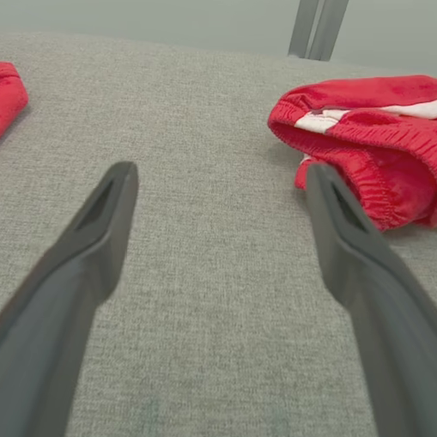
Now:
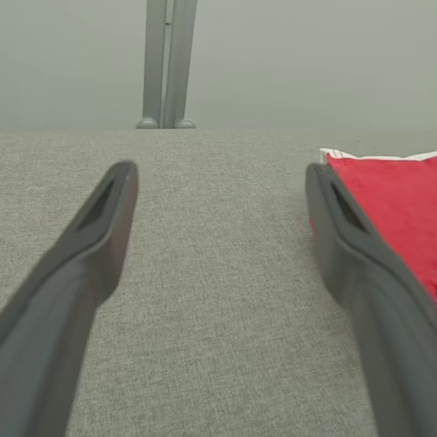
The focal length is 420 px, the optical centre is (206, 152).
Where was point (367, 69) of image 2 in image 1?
out of view
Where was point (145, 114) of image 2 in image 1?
[291, 50]
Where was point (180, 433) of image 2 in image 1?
hidden
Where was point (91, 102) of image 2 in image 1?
[241, 31]
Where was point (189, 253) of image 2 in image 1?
hidden
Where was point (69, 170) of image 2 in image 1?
[250, 83]
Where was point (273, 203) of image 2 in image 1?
out of view
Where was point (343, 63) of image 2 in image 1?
out of view
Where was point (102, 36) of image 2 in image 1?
out of view
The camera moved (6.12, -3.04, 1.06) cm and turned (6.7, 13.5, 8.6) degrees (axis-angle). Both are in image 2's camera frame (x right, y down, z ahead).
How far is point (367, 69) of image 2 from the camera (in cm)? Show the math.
Same point in image 1: out of view, so can't triangulate
Estimated depth ~ 82.9 cm
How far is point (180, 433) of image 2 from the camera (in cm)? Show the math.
Same point in image 1: hidden, so can't triangulate
Estimated depth ~ 18.5 cm
